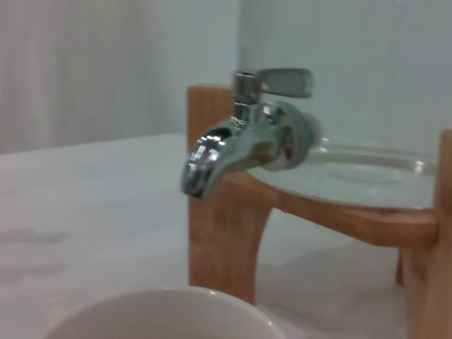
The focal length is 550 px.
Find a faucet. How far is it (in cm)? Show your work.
Location: (272, 136)
Opposite edges: (200, 137), (315, 124)
Apparent span = sqrt((315 - 200)^2 + (137 - 124)^2) = 116 px
Real span ≈ 5.5 cm
Depth = focal length * real span / apparent span = 550 * 5.5 / 116 = 26.1 cm
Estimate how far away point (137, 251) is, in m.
0.456
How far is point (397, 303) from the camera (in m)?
0.378
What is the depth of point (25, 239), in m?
0.477
